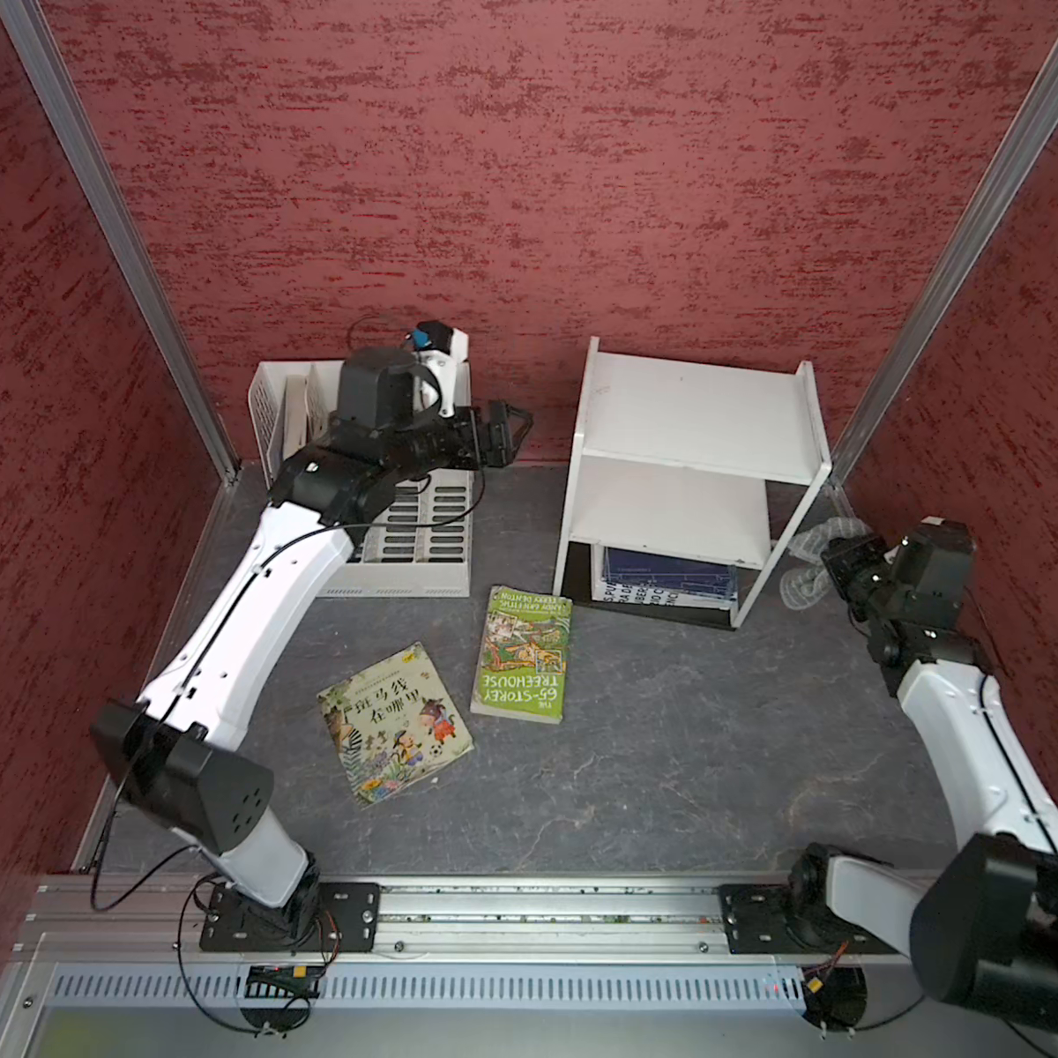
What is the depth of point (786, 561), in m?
0.85
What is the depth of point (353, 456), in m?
0.54
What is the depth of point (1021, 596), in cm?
83.7
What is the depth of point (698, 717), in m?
0.92
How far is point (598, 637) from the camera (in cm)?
100.1
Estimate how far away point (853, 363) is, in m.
1.10
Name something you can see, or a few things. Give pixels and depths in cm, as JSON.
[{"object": "blue book under shelf", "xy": [632, 575], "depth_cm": 97.6}, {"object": "green Treehouse book", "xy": [523, 668], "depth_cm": 93.4}]
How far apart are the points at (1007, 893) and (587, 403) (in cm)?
58.8
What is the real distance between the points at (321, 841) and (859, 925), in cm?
60.6
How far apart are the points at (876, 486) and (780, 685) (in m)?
0.46
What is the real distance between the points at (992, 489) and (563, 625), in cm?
62.8
